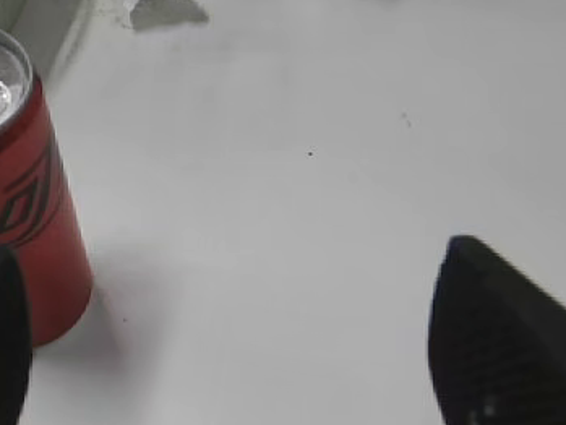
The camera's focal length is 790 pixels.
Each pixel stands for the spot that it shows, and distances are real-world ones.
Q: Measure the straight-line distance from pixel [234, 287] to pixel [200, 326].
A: ~24 millimetres
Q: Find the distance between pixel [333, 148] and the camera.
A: ~413 millimetres
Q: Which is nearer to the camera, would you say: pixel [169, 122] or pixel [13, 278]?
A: pixel [13, 278]
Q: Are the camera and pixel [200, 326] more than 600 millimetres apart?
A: no
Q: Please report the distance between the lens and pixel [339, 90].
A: ~436 millimetres
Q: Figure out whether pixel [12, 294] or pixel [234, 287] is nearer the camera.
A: pixel [12, 294]
